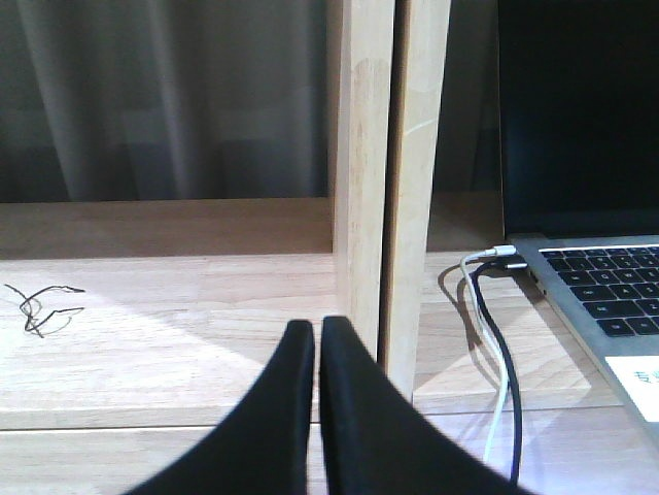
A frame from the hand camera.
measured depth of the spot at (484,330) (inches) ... 13.7
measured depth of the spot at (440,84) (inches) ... 9.0
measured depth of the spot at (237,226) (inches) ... 20.2
